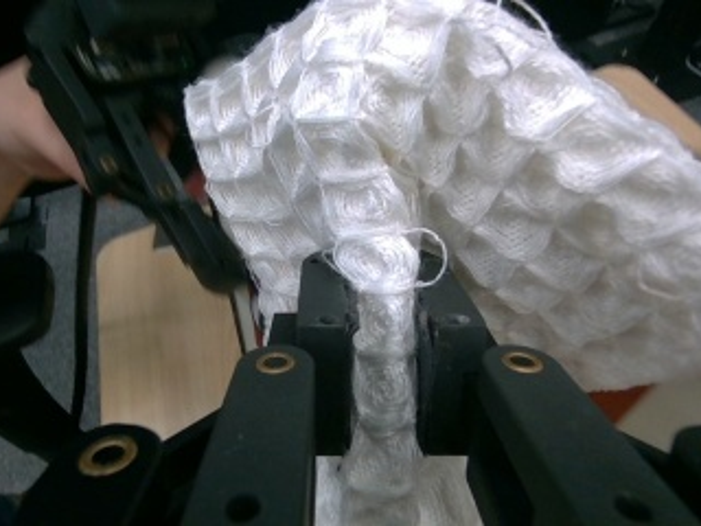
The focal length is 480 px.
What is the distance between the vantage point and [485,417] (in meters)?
0.073

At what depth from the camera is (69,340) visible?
1160 millimetres

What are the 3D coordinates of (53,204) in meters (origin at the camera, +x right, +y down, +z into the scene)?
(-0.906, -0.177, 1.411)

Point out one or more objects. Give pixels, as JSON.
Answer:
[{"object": "cloth", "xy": [480, 187]}]

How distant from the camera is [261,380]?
0.066 m

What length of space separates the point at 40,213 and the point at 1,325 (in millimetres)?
1290

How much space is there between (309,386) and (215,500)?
0.067ft

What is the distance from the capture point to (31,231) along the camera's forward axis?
4.414ft

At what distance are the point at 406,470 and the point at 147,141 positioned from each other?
0.544 ft

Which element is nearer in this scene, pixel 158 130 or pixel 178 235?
pixel 178 235

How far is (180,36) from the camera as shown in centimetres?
21.0

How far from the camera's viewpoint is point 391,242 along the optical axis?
0.086 meters

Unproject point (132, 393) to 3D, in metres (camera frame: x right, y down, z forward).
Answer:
(-0.184, 0.110, 0.394)

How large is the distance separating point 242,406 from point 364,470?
34 millimetres

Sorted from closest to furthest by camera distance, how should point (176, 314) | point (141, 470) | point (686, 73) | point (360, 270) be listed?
point (141, 470) → point (360, 270) → point (176, 314) → point (686, 73)

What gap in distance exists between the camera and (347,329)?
0.255 ft

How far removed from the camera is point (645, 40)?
1380 mm

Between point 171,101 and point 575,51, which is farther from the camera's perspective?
point 575,51
